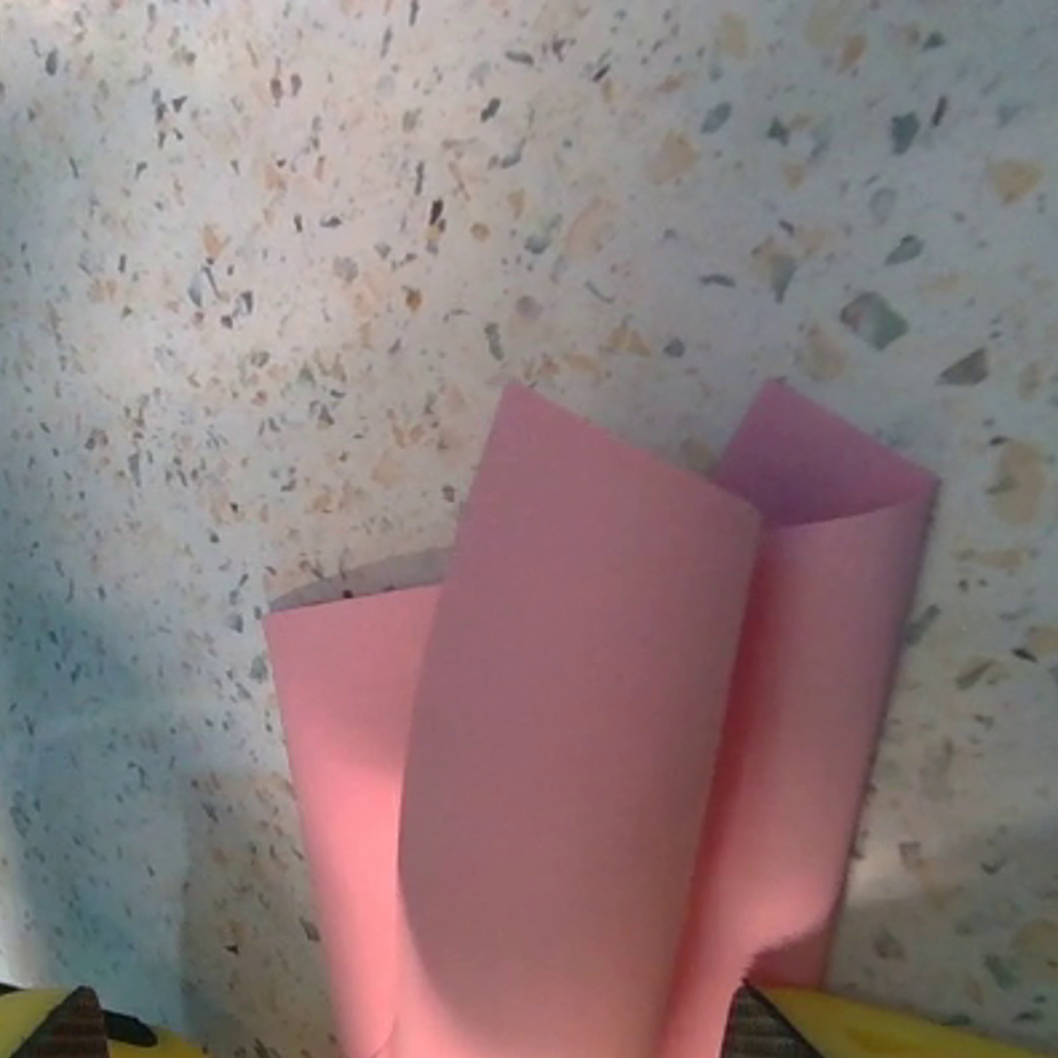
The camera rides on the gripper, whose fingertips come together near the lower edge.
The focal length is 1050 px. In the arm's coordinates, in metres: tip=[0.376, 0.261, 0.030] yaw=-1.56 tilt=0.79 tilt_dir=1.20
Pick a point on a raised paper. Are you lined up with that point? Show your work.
Raised paper: pixel (583, 802)
Spot straight below the gripper: (444, 1023)
Gap right in the picture ~ 0.013 m
Gap up in the picture ~ 0.024 m
Picture right, in the arm's axes = (cos(yaw), sin(yaw)) = (cos(-1.56), sin(-1.56)) = (0.011, -1.000)
Picture up, in the arm's axes = (-sin(yaw), cos(yaw)) = (1.000, 0.011)
Move = gap right * picture right + gap up * picture up = 0.013 * (0.011, -1.000) + 0.024 * (1.000, 0.011) = (0.024, -0.013) m
New position = tip + move = (0.376, 0.261) + (0.024, -0.013) = (0.400, 0.248) m
Length of the move = sqrt(0.024**2 + (-0.013)**2) = 0.027 m
Lined up (within 0.02 m)? 0.027 >= 0.02, so no
